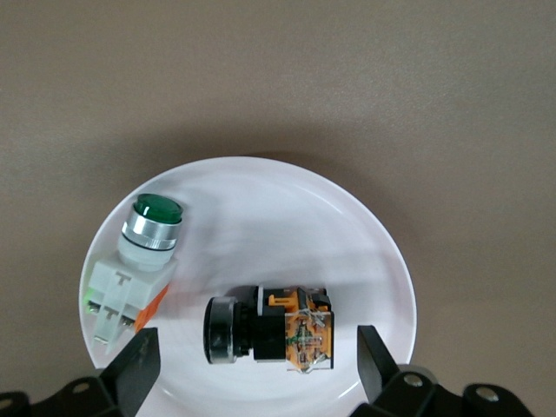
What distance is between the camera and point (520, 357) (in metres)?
0.20

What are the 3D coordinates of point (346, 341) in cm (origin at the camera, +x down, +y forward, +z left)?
(7.9, 20.0, -4.0)

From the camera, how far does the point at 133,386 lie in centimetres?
12.3

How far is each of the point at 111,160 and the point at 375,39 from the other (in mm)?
153

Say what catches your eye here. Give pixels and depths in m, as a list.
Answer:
- pink plate (287, 218): 0.183 m
- orange switch (265, 335): 0.170 m
- green-and-white component (143, 252): 0.163 m

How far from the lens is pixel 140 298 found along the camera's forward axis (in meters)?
0.16

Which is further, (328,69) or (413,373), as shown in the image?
(328,69)

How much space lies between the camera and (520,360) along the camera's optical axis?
0.20 meters

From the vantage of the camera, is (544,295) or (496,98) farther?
(544,295)

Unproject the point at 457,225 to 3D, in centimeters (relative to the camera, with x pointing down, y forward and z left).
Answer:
(0.8, 18.3, -9.7)

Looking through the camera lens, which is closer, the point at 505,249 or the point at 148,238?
the point at 148,238

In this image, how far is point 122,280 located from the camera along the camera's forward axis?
16.2 cm

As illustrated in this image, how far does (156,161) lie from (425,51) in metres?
0.15

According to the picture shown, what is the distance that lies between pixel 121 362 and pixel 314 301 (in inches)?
3.78

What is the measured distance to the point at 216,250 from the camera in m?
0.19

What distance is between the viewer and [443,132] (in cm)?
17.2

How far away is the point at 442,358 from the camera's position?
0.663ft

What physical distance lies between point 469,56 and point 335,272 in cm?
13.0
